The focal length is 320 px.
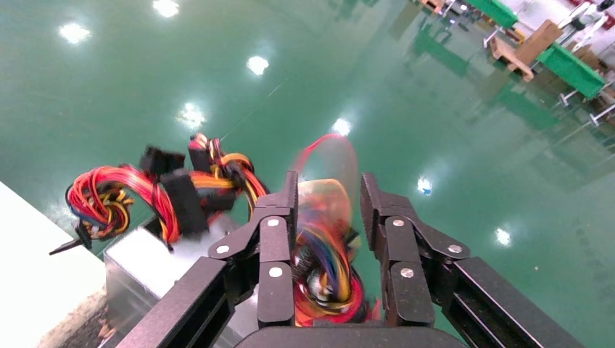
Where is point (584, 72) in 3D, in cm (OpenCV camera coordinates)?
(325.6, -124.2, 371.7)

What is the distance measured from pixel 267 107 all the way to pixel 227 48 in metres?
0.496

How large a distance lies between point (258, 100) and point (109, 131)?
2.439 feet

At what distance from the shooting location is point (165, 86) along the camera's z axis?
1.490m

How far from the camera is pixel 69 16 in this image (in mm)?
1488

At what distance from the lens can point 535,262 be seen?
1.950 metres

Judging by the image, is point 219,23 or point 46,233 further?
point 219,23

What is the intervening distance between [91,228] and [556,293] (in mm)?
2371

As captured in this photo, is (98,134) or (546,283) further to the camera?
(546,283)

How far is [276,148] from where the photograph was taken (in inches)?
61.44

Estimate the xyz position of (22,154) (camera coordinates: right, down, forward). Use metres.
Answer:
(-0.950, -0.075, 1.034)

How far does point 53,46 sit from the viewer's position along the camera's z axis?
52.78 inches

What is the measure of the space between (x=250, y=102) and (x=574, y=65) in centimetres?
406.8

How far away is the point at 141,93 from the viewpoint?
140.5cm

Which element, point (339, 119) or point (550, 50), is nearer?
point (339, 119)

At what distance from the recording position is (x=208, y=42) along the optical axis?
1834 mm

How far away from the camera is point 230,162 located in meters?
0.244

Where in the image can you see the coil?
[323, 254]
